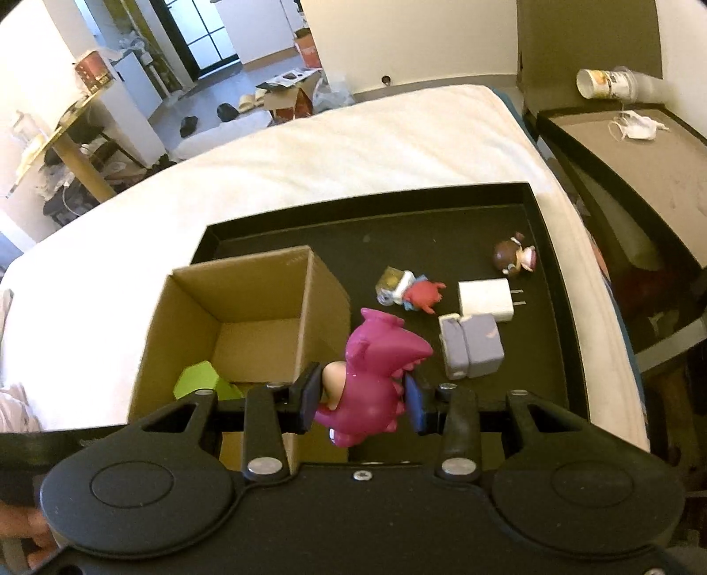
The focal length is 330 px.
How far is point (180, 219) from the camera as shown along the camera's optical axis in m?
0.469

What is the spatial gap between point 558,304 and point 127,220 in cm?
72.0

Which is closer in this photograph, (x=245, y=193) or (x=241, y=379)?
(x=241, y=379)

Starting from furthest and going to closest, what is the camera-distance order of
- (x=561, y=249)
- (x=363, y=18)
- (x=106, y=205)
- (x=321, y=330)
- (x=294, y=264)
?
(x=363, y=18), (x=106, y=205), (x=561, y=249), (x=294, y=264), (x=321, y=330)

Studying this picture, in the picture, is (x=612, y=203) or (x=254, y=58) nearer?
(x=612, y=203)

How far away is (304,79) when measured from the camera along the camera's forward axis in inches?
47.73

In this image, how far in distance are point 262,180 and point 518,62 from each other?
135.8 centimetres

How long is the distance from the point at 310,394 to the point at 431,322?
0.197m

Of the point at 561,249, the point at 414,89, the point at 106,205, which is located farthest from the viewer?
the point at 414,89

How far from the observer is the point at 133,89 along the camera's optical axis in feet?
5.771

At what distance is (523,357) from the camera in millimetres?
249

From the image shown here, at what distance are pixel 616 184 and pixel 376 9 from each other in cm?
119.5

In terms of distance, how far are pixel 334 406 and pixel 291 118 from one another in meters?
1.460

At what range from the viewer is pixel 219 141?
1.416m

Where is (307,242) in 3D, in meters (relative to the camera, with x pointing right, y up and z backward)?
(-0.063, 0.054, -0.369)

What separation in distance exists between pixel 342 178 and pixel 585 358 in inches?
13.69

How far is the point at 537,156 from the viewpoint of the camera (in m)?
0.347

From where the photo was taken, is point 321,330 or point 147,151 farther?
point 147,151

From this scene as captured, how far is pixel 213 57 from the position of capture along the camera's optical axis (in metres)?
2.217

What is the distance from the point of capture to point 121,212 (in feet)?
1.826

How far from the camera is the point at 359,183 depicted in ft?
1.310

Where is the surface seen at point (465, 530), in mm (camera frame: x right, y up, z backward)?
(16, -37, -39)

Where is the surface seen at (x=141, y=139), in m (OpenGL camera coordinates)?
(-1.201, 0.817, -1.347)
